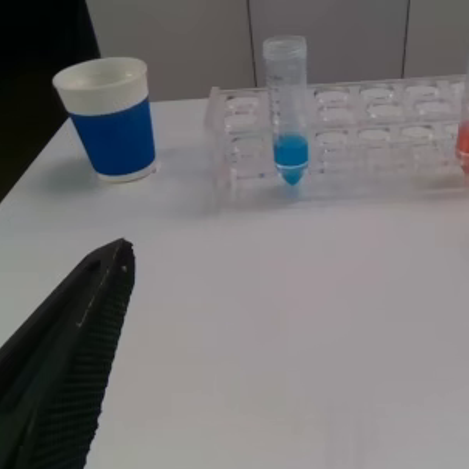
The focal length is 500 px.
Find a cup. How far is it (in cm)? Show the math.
Location: (106, 132)
Edge pixels: (98, 58), (110, 180)
Size in the image = sqrt((110 - 98)**2 + (180 - 58)**2) = 123 px
True size ~ 10.8 cm
Depth = focal length * true size / size in the image = 500 * 10.8 / 123 = 43.9 cm
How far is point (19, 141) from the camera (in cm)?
237.4
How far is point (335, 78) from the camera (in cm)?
136.6
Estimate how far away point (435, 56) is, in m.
1.27
